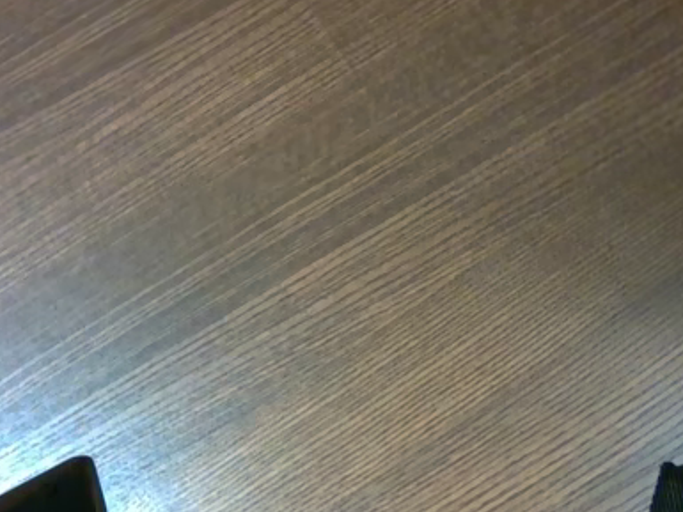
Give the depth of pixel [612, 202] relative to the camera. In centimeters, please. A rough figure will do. 23
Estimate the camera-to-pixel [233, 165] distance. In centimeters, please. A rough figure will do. 26
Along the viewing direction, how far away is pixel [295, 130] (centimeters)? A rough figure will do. 26
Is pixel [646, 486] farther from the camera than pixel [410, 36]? Nope.
